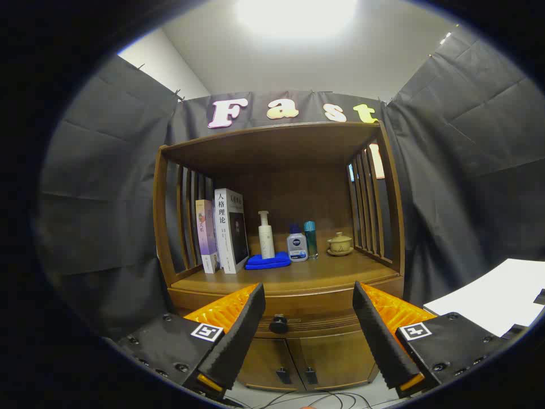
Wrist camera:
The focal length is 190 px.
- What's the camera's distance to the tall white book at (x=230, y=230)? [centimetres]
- 51.4 centimetres.
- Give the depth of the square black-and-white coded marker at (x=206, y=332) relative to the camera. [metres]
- 0.062 metres.
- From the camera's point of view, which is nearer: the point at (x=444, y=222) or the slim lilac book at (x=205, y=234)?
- The slim lilac book at (x=205, y=234).
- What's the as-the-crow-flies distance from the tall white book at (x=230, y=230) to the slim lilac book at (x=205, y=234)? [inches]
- 2.9 inches.
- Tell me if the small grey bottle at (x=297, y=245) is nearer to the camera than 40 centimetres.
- Nope.
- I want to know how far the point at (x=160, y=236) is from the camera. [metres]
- 0.384 metres.
